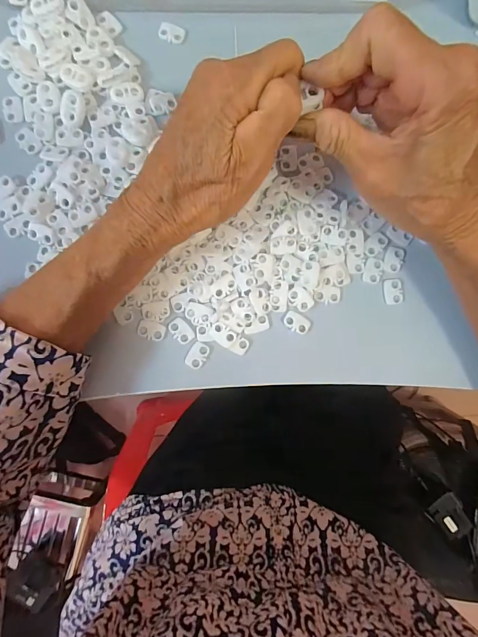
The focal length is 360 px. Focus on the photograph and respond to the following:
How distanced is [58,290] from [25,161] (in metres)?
0.12

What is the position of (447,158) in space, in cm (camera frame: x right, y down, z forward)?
(10.0, -7.7, 17.3)

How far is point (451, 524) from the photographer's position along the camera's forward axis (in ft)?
1.92

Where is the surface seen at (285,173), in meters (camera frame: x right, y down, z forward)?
(0.033, -0.103, 0.257)

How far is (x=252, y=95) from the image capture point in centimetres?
17.0

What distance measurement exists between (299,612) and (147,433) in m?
0.55

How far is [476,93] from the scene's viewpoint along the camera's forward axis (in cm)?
15.5

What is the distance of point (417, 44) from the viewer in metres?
0.15

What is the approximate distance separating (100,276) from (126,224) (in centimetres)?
3.0

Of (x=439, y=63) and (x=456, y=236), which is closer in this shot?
(x=439, y=63)

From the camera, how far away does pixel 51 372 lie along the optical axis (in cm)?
19.9

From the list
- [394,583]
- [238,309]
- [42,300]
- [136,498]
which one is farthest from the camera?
[136,498]

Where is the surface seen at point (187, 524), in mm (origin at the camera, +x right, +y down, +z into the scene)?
(-46, 182, 317)

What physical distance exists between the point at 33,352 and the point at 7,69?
202 millimetres

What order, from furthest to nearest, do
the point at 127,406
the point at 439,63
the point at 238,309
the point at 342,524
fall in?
the point at 127,406
the point at 342,524
the point at 238,309
the point at 439,63

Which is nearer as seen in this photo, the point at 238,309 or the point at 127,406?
the point at 238,309

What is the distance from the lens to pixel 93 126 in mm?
247

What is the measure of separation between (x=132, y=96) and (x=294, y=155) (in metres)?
0.12

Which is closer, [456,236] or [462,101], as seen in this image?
[462,101]

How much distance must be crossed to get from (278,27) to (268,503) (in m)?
0.39

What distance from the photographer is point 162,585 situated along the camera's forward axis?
283 mm

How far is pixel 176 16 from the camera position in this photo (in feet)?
0.85

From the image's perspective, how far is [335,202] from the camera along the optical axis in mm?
251
